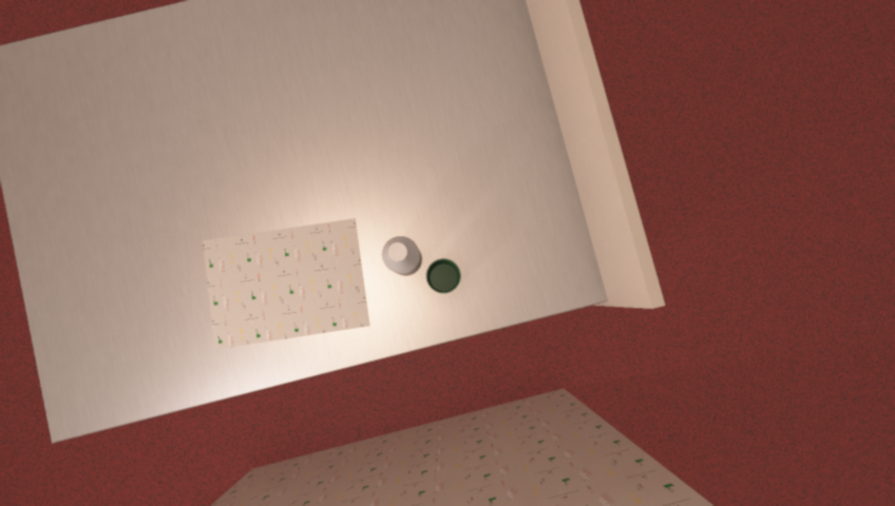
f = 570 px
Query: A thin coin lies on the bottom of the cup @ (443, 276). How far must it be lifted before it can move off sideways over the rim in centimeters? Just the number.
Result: 9.0
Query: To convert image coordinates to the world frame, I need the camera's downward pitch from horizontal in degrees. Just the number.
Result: 86
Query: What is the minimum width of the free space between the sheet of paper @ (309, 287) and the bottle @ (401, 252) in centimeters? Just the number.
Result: 5.3
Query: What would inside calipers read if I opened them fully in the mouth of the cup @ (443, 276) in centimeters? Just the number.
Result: 5.8
